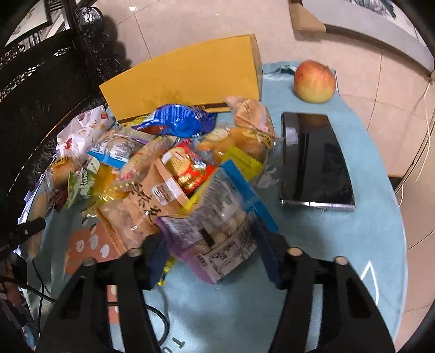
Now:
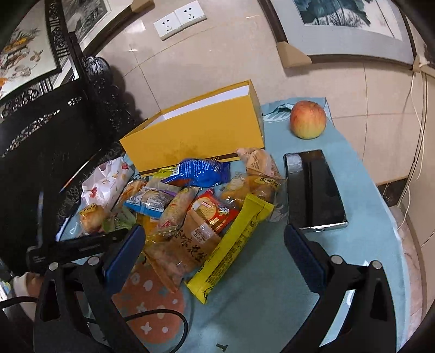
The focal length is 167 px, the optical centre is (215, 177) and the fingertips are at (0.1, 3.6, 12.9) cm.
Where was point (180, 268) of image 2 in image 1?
[136, 234]
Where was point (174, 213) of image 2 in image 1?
[137, 163]
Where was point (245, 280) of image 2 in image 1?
[217, 260]
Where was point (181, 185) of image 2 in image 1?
[155, 133]
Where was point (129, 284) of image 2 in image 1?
[87, 248]
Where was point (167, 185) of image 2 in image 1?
[140, 133]
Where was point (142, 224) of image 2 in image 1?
[104, 176]
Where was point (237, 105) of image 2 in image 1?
[234, 46]
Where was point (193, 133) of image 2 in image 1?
[178, 76]
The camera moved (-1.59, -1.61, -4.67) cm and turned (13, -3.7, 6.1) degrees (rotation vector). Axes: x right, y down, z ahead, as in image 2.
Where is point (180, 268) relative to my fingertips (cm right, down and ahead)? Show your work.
Same point in image 1: (136, 234)
Lens distortion: too large to triangulate
Depth by eye ~ 16.5 cm
Right of the camera ~ -3.9 cm
Down from the camera ~ 10.2 cm
From the fingertips = (right, down, depth) - fingertips = (-3.9, 10.2, 16.5) - (0.1, 3.6, 12.9) = (-4.0, 6.6, 3.6) cm
Is that point where the fingertips would close? no
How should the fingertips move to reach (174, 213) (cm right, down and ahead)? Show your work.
Same point in image 1: (137, 163)
Lens distortion: too large to triangulate
Depth by eye ~ 21.0 cm
Right of the camera ~ -5.4 cm
Down from the camera ~ 4.7 cm
From the fingertips = (right, down, depth) - fingertips = (-5.4, 4.7, 21.0) - (0.1, 3.6, 12.9) = (-5.5, 1.1, 8.1) cm
Is that point where the fingertips would close? no
